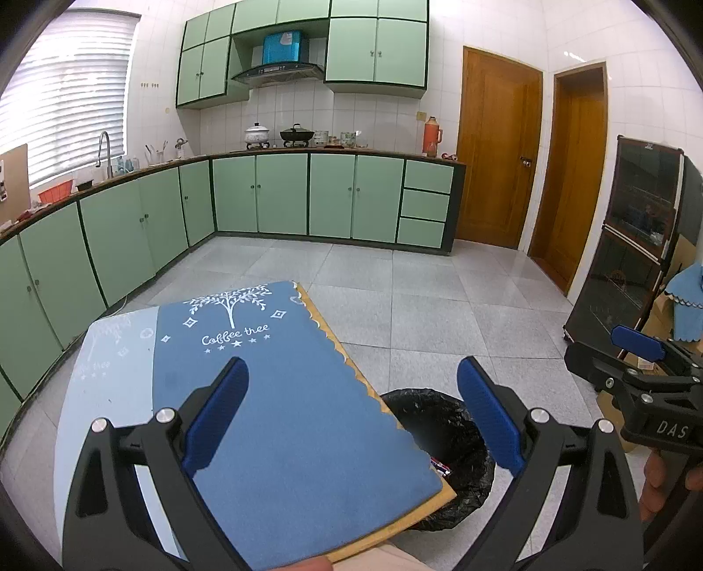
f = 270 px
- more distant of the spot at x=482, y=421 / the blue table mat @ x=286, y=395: The blue table mat @ x=286, y=395.
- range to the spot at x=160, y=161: 70.9 in.
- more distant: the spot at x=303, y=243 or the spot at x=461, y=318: The spot at x=303, y=243.
